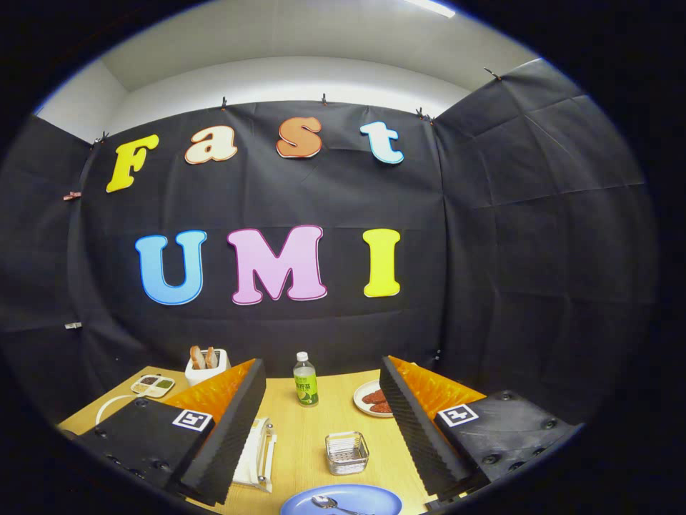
In this image, the depth of the white container at pixel [206, 366] is roughly 0.504 m.
The depth offset of the white dish at pixel [357, 399] relative to the point at [291, 425] is 0.115 m.
The z-distance from the camera to the bottle at pixel [304, 380] is 0.515 m.
As the crow flies, the point at [209, 162] to the white container at pixel [206, 366] is 0.819 m.
